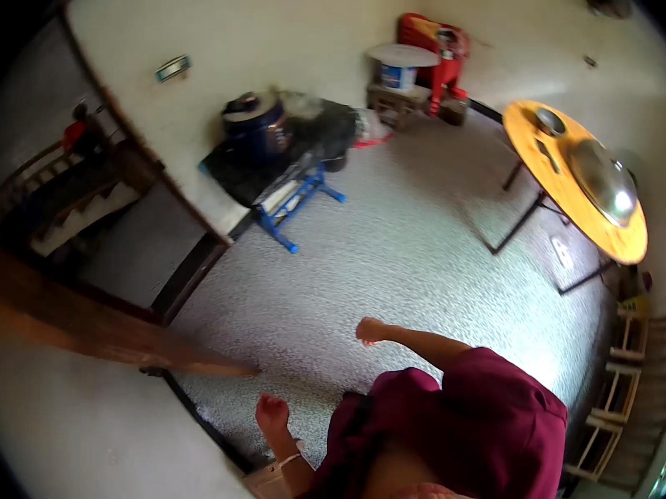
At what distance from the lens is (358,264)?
1.555m

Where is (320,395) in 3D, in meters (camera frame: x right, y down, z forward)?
(-0.076, 0.785, 1.209)

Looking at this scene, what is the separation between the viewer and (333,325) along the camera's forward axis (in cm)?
139.4

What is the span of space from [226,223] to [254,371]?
92.1cm

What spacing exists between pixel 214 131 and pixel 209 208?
44.6 centimetres

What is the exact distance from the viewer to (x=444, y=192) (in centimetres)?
171.1

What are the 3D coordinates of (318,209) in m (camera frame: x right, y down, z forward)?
(-0.098, -0.277, 1.738)

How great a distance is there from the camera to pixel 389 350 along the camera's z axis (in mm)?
1288

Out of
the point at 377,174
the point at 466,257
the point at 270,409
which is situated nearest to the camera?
the point at 270,409

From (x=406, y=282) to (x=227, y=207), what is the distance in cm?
116.0

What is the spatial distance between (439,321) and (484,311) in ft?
1.017

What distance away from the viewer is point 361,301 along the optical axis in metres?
1.432

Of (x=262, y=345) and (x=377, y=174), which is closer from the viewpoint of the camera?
(x=262, y=345)

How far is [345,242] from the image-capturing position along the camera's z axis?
64.03 inches

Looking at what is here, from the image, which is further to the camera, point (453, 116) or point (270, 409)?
point (453, 116)

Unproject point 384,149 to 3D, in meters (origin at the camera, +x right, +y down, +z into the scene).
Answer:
(0.405, -0.804, 1.904)

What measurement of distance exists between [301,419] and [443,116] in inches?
99.67

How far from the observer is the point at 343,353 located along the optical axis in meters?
1.311

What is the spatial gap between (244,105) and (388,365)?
1.427m

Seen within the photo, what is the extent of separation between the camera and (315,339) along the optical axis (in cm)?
134.9

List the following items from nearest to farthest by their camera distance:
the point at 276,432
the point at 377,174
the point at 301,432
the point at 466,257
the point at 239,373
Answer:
the point at 276,432, the point at 301,432, the point at 239,373, the point at 466,257, the point at 377,174

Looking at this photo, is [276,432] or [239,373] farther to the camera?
[239,373]

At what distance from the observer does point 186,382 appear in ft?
4.201
